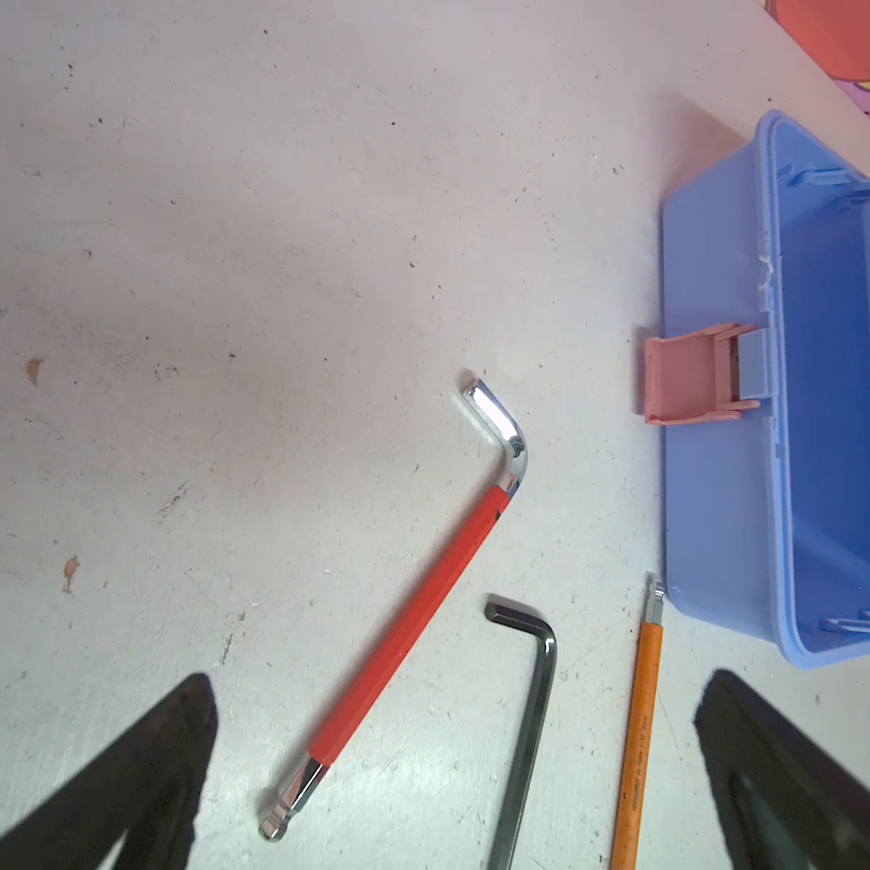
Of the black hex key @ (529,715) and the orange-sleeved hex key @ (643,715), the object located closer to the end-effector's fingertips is the black hex key.
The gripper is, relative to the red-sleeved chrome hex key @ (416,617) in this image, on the right.
